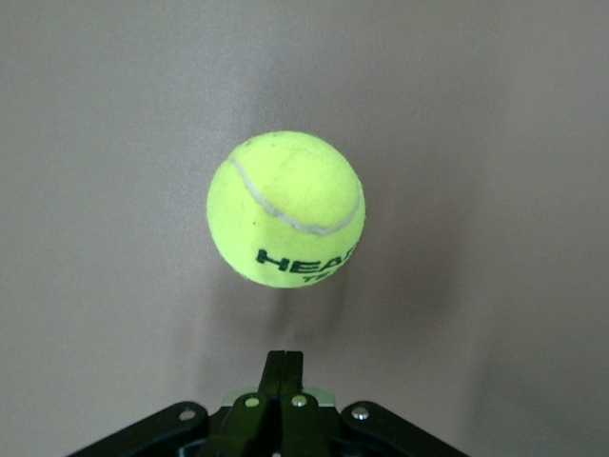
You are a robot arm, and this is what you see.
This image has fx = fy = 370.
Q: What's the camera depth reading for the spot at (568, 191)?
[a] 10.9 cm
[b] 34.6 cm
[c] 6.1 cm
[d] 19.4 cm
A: [d] 19.4 cm
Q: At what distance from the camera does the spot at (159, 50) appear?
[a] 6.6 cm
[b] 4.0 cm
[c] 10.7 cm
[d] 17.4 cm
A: [d] 17.4 cm
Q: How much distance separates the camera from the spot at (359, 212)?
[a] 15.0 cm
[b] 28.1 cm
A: [a] 15.0 cm
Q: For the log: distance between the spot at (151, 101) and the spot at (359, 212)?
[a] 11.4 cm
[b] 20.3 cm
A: [a] 11.4 cm
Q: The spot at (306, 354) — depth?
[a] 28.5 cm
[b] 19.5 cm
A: [b] 19.5 cm
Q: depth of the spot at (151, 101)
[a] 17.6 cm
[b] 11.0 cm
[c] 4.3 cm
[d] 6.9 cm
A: [a] 17.6 cm
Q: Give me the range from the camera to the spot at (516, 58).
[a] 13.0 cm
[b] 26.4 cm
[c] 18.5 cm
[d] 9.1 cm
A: [c] 18.5 cm
